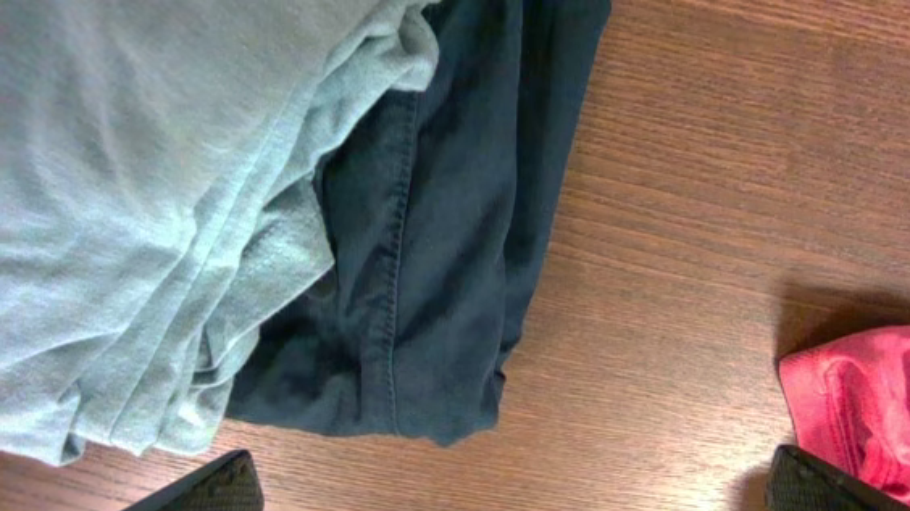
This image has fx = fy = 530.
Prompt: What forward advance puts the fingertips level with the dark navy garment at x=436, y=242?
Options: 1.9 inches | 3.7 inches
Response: 3.7 inches

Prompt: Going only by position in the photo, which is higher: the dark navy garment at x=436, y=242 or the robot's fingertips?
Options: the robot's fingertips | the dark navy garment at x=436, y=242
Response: the dark navy garment at x=436, y=242

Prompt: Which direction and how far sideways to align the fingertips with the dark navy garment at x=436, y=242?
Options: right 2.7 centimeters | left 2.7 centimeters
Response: left 2.7 centimeters

